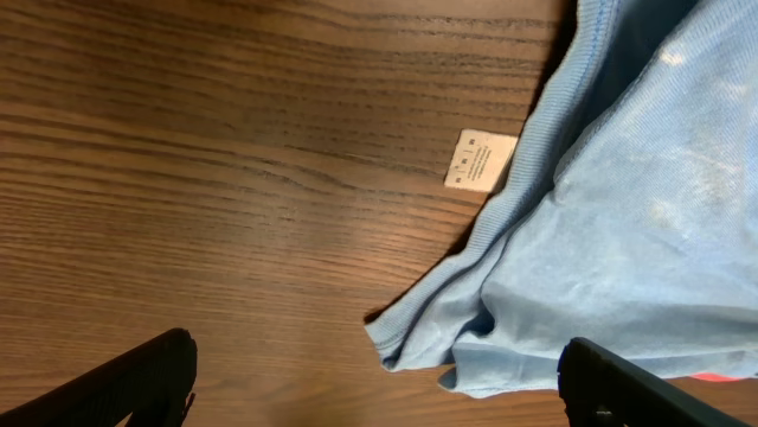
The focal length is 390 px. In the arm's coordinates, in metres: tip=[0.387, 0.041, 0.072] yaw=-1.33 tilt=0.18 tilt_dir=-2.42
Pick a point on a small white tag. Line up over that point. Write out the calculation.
Small white tag: pixel (486, 148)
Where the gripper would land: (363, 184)
Gap right in the picture ≈ 0.050 m
Gap up in the picture ≈ 0.015 m
Picture right, in the arm's axes = (cos(yaw), sin(yaw)) = (cos(-1.33), sin(-1.33)) = (0.238, -0.971)
Picture up, in the arm's axes = (-sin(yaw), cos(yaw)) = (0.971, 0.238)
Move = gap right · picture right + gap up · picture up = 0.050 · (0.238, -0.971) + 0.015 · (0.971, 0.238) = (0.026, -0.045) m
New position = tip + move = (0.387, 0.041) + (0.026, -0.045) = (0.413, -0.004) m
Length of the move = √(0.026² + (-0.045)²) = 0.052 m
Lined up before the move (within 0.02 m)? 0.052 ≥ 0.02, so no
